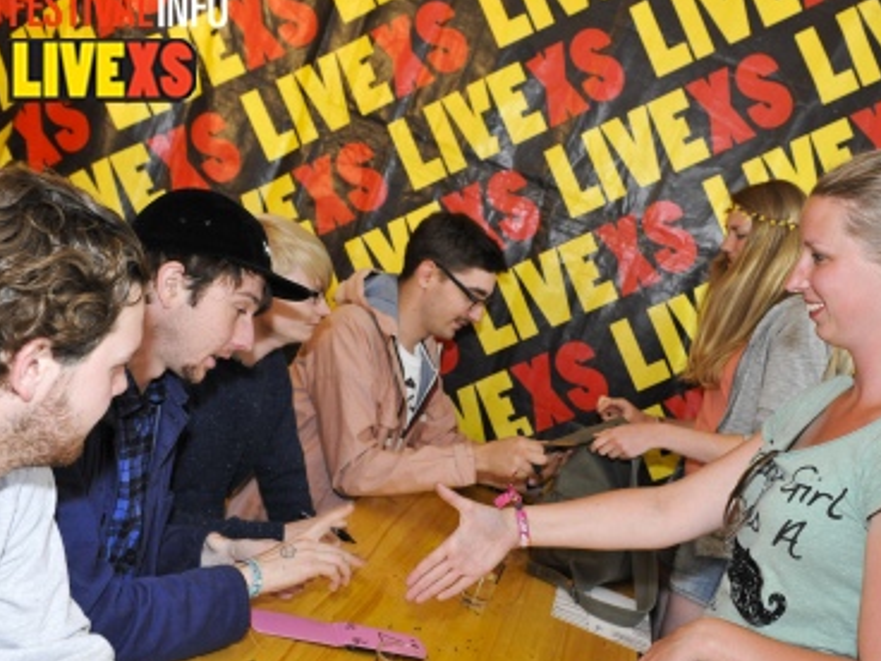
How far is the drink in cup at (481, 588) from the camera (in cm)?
238.3
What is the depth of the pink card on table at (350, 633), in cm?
196.3
